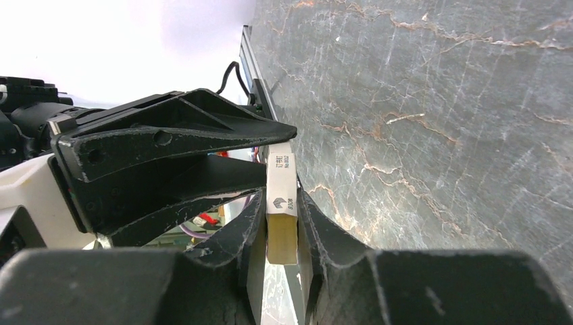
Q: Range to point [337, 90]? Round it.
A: Roughly 27 cm from the viewpoint.
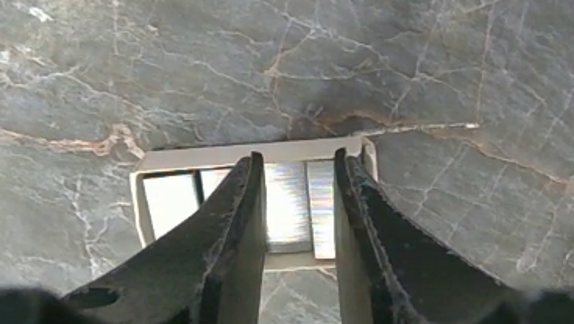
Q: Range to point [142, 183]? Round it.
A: Roughly 18 cm from the viewpoint.
